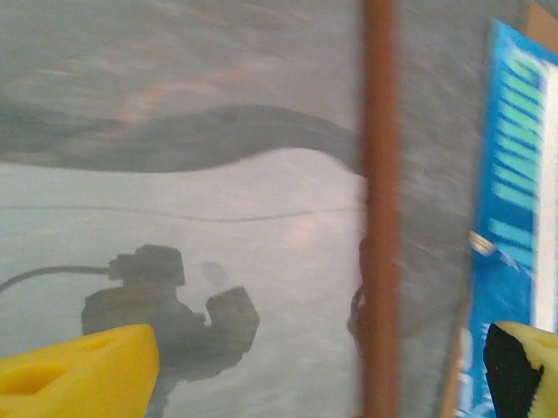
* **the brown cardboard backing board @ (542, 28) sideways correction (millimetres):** 200 to the right
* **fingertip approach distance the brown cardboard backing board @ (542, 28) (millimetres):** 319
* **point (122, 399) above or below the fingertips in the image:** below
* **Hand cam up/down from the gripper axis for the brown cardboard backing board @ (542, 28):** up
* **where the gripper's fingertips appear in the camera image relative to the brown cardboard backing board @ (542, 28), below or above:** below
